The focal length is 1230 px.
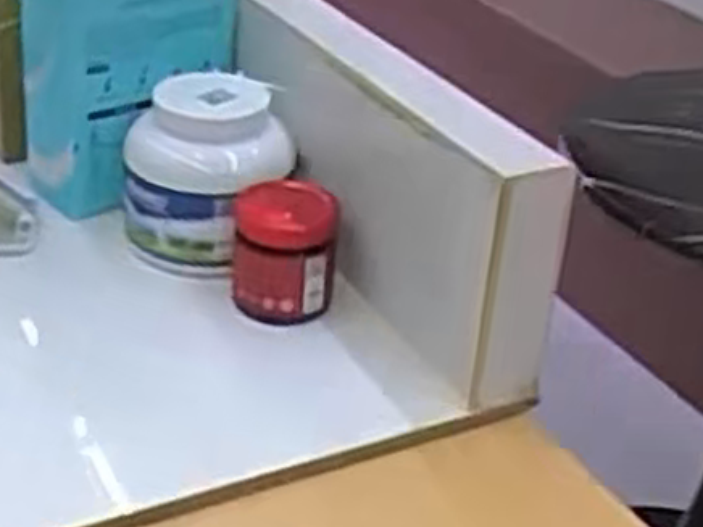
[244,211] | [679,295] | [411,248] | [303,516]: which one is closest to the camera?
[303,516]

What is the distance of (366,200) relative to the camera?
897 mm

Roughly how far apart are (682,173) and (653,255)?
19.7cm

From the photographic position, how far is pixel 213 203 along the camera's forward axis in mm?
836

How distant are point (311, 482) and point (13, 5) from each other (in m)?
0.421

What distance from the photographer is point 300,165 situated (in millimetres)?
897

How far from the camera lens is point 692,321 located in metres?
1.385

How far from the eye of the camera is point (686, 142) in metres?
1.427

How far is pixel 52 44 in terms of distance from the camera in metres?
0.866

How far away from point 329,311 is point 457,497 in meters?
0.211

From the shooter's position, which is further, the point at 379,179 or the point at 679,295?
the point at 679,295

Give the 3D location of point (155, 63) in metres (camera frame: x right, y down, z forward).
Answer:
(-0.143, -0.146, 0.886)

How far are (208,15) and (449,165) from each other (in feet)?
0.713

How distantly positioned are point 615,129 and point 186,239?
70.6 cm

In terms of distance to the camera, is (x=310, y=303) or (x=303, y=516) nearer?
(x=303, y=516)

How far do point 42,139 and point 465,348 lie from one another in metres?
0.362

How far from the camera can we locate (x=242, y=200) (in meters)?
0.819

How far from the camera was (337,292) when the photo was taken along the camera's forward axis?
0.883 m

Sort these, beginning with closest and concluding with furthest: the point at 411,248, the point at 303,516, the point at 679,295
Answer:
1. the point at 303,516
2. the point at 411,248
3. the point at 679,295

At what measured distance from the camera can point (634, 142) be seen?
1.409m

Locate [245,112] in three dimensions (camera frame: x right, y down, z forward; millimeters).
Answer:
(-73, -105, 849)

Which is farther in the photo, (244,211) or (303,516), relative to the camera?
(244,211)

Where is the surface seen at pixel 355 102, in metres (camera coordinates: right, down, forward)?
(0.003, -0.110, 0.839)
